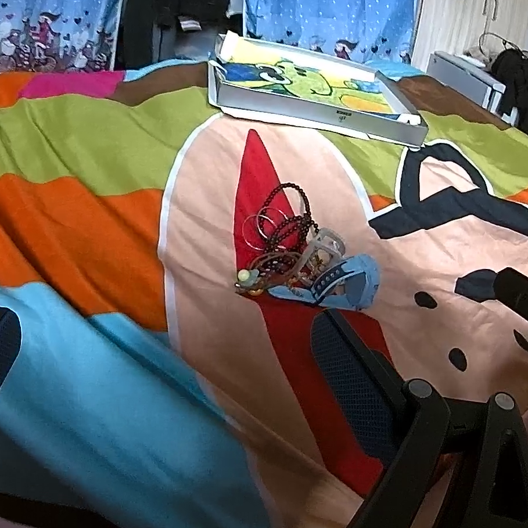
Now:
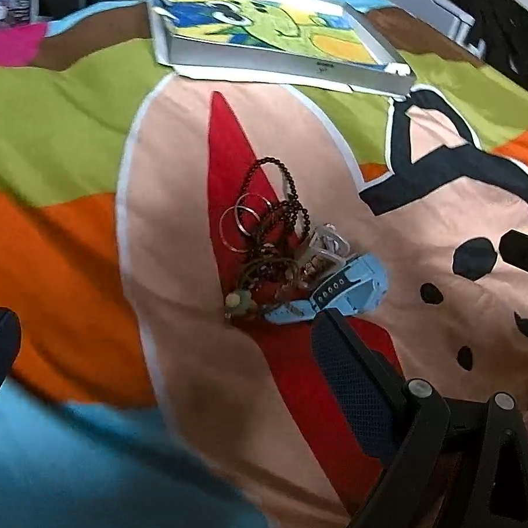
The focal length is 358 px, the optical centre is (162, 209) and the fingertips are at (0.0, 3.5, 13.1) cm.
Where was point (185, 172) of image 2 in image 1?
[220, 184]
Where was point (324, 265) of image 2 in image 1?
[324, 258]
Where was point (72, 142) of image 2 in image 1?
[134, 152]
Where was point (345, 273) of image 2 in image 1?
[342, 266]
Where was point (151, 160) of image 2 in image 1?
[194, 171]
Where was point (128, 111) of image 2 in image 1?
[181, 136]
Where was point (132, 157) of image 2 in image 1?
[180, 167]
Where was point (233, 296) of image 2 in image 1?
[244, 272]
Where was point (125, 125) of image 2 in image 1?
[178, 145]
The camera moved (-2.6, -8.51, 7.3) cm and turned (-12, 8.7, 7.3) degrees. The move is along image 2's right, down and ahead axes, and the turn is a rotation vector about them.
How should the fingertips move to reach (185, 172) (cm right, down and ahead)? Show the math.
Match in image 1: (220, 184)
Lens distortion: small
With the camera's turn undone = (220, 184) rotated by (12, -8.7, -7.3) degrees = (158, 103)
Disparity in y = 103 - 172 = -69 px
Pixels from centre = 103 - 209 = -106 px
Depth = (focal length × move down - pixels from centre × move ahead) / disparity = (358 × (-8.51) - (-106) × 7.3) / (-69) = (-3046.58 - (-773.8)) / (-69) = -2272.78 / (-69) = 32.9 cm
Right of the camera = (x - centre x) × depth / focal length = (185 - 162) × 32.9 / 358 = 2.1 cm
Down from the camera = (y - centre y) × depth / focal length = (172 - 209) × 32.9 / 358 = -3.4 cm
Offset = (right, down, depth) - fingertips = (2.1, -3.4, 32.9) - (0.0, 3.5, 13.1) = (2.1, -6.9, 19.8) cm
Would the fingertips close on that exact spot? no
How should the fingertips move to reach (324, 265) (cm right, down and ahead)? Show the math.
Match in image 1: (324, 258)
Lens distortion: significant, but it mostly cancels in the depth
With the camera's turn undone = (324, 258) rotated by (12, -8.7, -7.3) degrees = (262, 166)
Disparity in y = 166 - 265 = -99 px
Pixels from centre = 166 - 209 = -43 px
Depth = (focal length × move down - pixels from centre × move ahead) / disparity = (358 × (-8.51) - (-43) × 7.3) / (-99) = (-3046.58 - (-313.9)) / (-99) = -2732.68 / (-99) = 27.6 cm
Right of the camera ≈ 13.6 cm
Down from the camera ≈ 4.7 cm
Offset = (right, down, depth) - fingertips = (13.6, 4.7, 27.6) - (0.0, 3.5, 13.1) = (13.6, 1.2, 14.5) cm
Would the fingertips close on that exact spot? no
